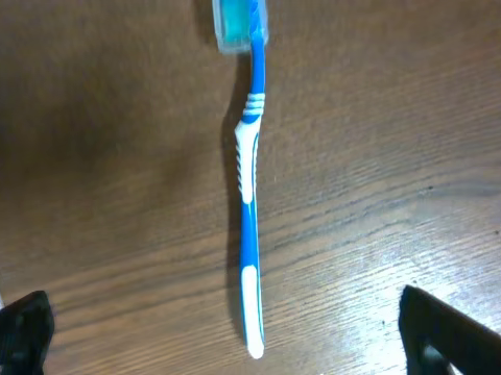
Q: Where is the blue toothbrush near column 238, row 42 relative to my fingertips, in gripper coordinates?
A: 0.012 meters right, 0.067 meters up, 0.107 meters forward
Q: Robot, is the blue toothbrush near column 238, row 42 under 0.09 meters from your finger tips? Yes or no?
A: no
